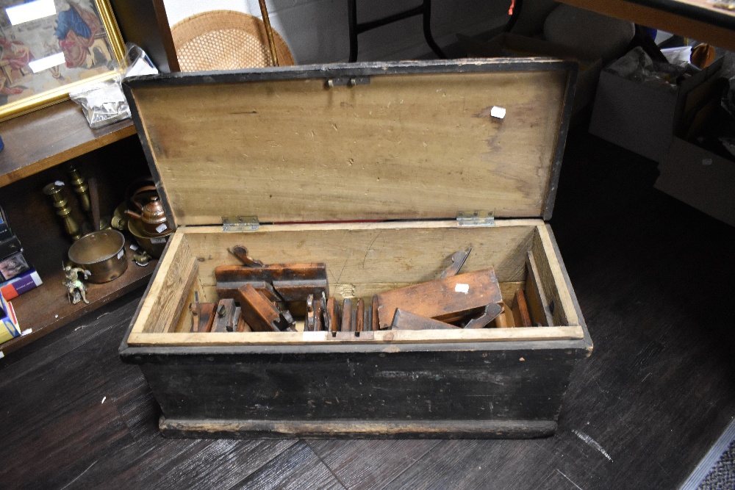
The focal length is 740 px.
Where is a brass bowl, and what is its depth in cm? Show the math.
Position in the image: (101, 255)
Edges: (70, 247), (127, 261)
Span in the image = √((127 - 70)² + (261 - 247)²) = 59 px
Actual span ≈ 15.4 cm
Depth = focal length · actual span / span in the image = 740 · 15.4 / 59 = 193.2 cm
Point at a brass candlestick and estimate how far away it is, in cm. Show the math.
Position in the image: (62, 209)
Edges: (51, 183), (77, 239)
Span in the image = √((77 - 51)² + (239 - 183)²) = 62 px
Actual span ≈ 15.7 cm
Depth = focal length · actual span / span in the image = 740 · 15.7 / 62 = 187.4 cm
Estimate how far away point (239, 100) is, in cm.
145.5
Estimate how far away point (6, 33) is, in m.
1.705
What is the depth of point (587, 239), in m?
2.074
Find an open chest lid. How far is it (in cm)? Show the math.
Position in the image: (359, 139)
Edges: (145, 147), (564, 136)
Span in the image = √((564 - 145)² + (147 - 136)²) = 419 px
Actual span ≈ 84.8 cm
Depth = focal length · actual span / span in the image = 740 · 84.8 / 419 = 149.8 cm
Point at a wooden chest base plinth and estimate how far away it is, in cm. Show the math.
Position in the image: (356, 428)
Edges: (159, 425), (556, 428)
Span in the image = √((556 - 159)² + (428 - 425)²) = 397 px
Actual span ≈ 82.6 cm
Depth = focal length · actual span / span in the image = 740 · 82.6 / 397 = 154.0 cm
